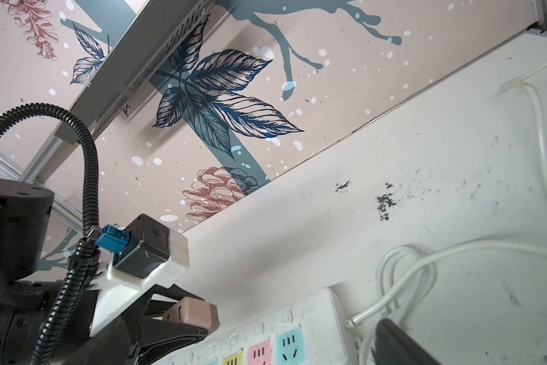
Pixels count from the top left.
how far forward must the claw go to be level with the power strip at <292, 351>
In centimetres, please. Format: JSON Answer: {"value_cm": 10.4}
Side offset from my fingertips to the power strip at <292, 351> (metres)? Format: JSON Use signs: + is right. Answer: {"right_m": 0.047}
